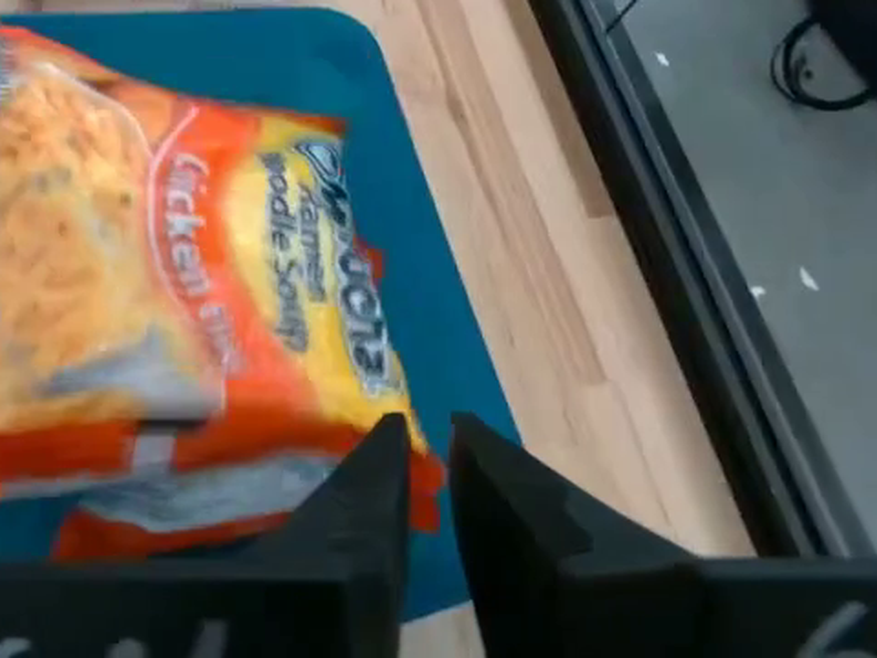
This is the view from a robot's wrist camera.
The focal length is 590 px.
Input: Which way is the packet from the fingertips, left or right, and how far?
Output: About 5.7 centimeters left.
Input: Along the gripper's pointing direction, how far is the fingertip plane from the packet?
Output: 1.9 centimeters more.
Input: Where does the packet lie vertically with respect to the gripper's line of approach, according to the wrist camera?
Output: About 0.9 centimeters up.
